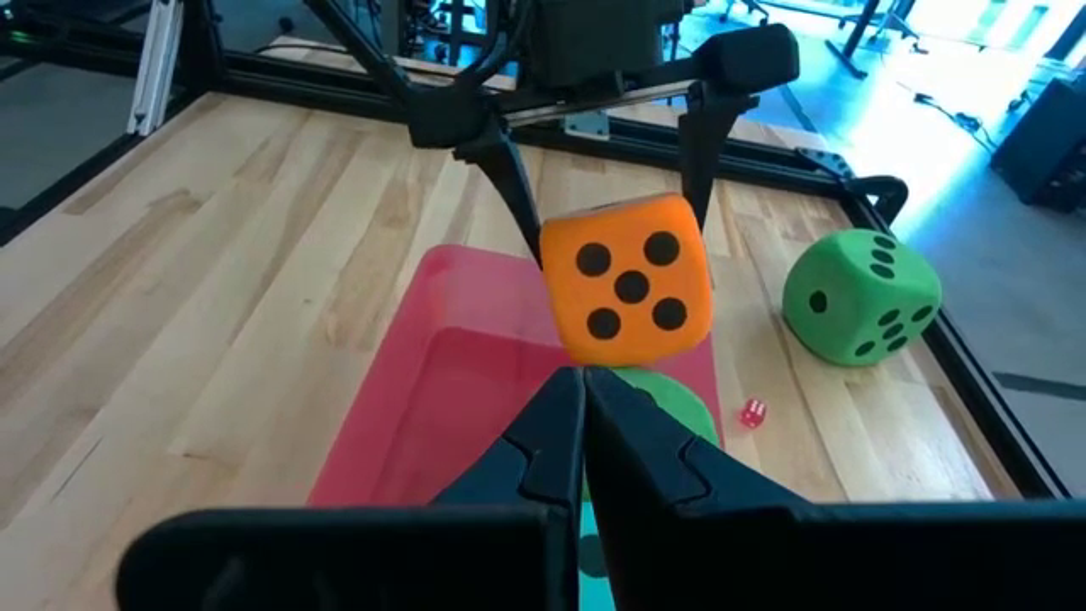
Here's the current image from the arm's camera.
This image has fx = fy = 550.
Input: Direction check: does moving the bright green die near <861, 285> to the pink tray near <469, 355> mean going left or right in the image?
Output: left
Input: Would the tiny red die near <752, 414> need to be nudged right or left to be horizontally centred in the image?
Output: left
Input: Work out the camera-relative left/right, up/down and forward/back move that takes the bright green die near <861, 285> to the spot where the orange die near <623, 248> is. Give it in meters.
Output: left by 0.19m, up by 0.01m, back by 0.13m
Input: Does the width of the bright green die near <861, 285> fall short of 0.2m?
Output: yes
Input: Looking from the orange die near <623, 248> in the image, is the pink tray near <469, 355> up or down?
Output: down
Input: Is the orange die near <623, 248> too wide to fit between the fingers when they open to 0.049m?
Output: yes
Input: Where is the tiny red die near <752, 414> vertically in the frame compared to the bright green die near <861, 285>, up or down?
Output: down
